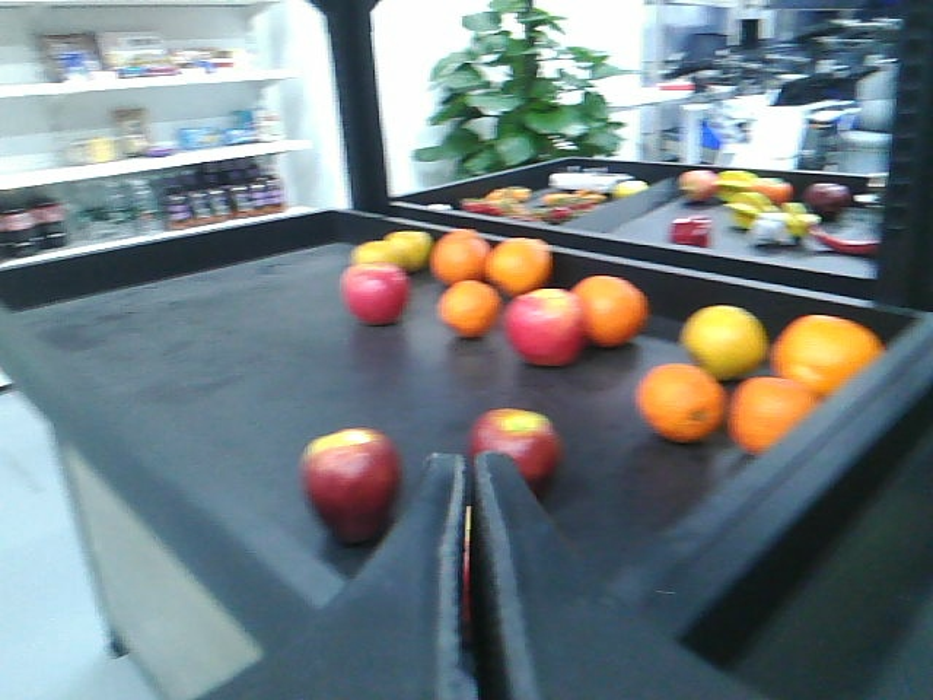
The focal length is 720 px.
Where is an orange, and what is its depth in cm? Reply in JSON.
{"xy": [614, 302], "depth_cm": 88.7}
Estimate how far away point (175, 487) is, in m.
0.539
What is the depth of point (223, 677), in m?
0.848
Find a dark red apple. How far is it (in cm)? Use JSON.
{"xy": [545, 331], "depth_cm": 83.8}
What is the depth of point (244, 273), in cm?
134.3
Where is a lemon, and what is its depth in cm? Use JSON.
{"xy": [723, 336], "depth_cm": 77.9}
